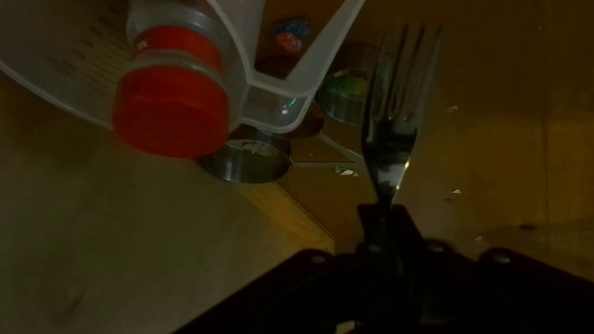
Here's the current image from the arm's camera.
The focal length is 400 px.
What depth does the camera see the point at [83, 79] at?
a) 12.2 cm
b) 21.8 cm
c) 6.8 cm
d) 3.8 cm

b

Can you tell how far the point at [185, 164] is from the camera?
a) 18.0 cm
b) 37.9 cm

b

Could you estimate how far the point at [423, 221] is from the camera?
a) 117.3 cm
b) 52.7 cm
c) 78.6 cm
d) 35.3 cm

b

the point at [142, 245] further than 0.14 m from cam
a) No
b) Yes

b

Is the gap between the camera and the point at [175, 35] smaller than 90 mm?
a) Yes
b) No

b

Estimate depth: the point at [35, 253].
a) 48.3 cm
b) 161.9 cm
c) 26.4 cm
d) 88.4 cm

c

